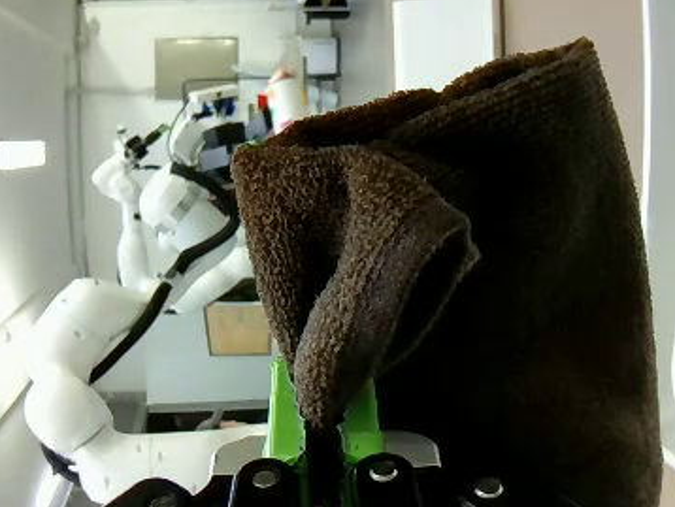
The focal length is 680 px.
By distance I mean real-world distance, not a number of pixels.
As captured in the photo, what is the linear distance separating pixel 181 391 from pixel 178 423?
34.5cm

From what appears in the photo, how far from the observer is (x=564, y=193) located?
0.426ft

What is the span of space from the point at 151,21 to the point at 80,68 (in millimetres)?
744

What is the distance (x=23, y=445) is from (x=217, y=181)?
3758 millimetres

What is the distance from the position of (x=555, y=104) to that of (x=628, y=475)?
8.3 centimetres

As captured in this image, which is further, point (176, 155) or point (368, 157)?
point (176, 155)

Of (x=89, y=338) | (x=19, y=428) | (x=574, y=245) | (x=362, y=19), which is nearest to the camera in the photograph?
(x=574, y=245)

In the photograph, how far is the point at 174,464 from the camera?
87.5cm

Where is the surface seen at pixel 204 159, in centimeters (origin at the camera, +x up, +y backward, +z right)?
(14.3, -103.5, -20.3)

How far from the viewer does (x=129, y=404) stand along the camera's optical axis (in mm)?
5967

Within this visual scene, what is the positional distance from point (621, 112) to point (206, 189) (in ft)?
2.34

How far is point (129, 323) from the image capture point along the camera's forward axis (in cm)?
101.0

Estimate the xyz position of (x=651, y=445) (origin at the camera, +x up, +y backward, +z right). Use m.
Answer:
(-0.045, -0.143, 0.072)

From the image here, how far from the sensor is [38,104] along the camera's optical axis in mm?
4763

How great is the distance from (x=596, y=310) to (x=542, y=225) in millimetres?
23

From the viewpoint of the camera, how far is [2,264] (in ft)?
13.01

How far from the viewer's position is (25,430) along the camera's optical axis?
13.413 ft

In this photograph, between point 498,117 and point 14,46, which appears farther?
point 14,46

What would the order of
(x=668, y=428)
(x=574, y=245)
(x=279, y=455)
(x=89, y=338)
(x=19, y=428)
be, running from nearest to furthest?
(x=279, y=455) < (x=574, y=245) < (x=668, y=428) < (x=89, y=338) < (x=19, y=428)

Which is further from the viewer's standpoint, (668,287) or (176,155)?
(176,155)

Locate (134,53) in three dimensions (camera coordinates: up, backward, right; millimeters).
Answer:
(1688, -5513, -1721)

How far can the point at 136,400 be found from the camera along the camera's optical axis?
19.591 ft

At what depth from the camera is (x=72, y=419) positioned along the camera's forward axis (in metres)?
0.90
